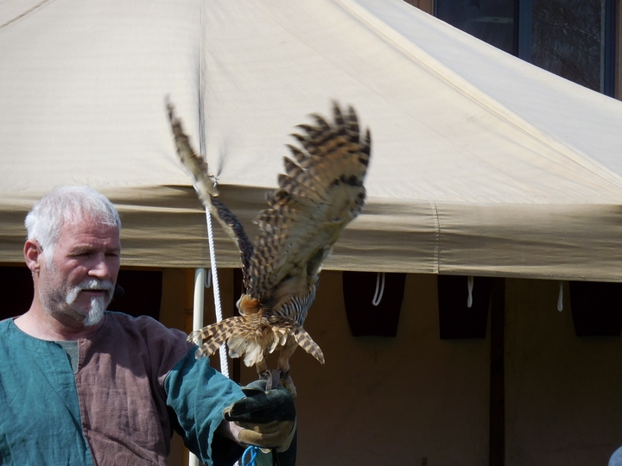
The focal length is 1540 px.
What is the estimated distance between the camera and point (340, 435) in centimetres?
1028

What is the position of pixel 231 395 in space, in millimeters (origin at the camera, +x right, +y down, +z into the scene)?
(-184, 379, 3568)

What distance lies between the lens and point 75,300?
3.52 meters

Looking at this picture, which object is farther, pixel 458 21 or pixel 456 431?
pixel 458 21

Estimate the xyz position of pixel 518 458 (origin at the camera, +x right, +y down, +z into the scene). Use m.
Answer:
(1.52, 1.65, 11.20)

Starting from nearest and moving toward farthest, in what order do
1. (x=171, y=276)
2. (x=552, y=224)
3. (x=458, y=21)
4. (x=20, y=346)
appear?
(x=20, y=346)
(x=552, y=224)
(x=171, y=276)
(x=458, y=21)

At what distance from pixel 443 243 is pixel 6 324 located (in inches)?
102

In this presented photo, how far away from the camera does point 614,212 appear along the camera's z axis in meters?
6.22

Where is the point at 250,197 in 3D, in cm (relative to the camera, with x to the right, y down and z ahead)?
(-22, -13, 554)

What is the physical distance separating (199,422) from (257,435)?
21 centimetres

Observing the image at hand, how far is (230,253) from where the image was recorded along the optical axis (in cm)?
555

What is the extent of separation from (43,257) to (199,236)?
6.30ft

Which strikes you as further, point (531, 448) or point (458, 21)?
point (458, 21)

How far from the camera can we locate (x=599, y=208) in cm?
620

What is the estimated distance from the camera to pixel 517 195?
251 inches

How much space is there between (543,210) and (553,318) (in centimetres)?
561

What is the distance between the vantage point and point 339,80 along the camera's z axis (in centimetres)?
768

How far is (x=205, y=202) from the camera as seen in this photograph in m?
5.36

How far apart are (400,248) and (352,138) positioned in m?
1.56

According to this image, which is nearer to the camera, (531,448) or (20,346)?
(20,346)

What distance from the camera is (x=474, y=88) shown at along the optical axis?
7.78m

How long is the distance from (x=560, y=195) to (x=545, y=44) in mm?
9149

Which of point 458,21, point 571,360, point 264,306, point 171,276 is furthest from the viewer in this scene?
point 458,21
